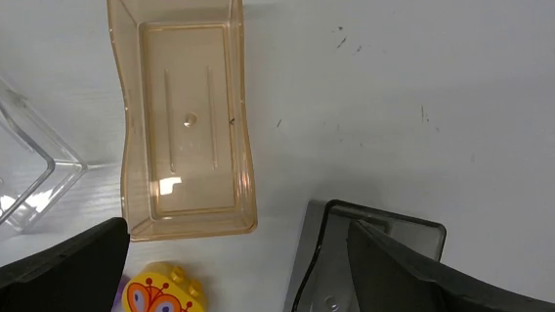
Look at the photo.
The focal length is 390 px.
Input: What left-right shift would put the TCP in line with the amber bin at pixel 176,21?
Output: left 5.2 centimeters
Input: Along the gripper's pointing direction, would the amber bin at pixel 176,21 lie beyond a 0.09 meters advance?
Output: yep
